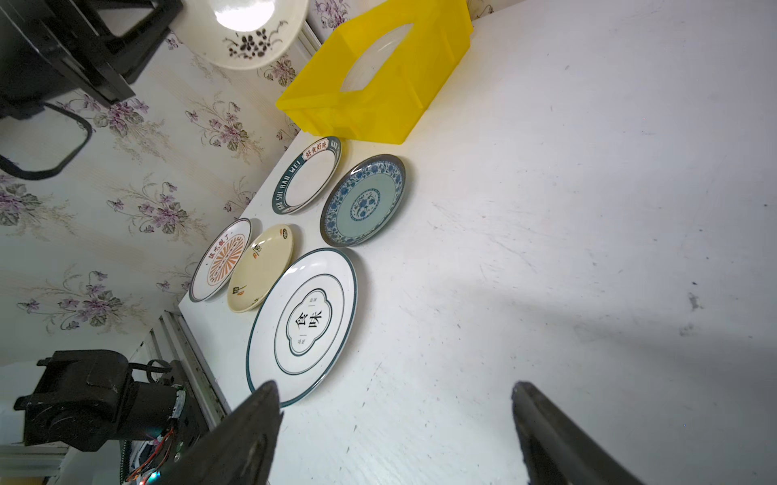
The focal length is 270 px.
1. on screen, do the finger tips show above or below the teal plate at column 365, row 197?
below
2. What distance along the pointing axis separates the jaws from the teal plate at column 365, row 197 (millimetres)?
328
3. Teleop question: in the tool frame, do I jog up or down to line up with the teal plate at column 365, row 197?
down
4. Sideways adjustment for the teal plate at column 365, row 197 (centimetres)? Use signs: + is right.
-3.7
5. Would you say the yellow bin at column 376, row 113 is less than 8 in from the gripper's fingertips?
no
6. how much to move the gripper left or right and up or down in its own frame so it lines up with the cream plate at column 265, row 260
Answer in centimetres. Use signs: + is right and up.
[-22.0, -15.7]
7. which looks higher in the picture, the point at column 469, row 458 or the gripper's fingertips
the gripper's fingertips
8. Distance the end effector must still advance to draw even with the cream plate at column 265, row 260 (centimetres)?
35.3
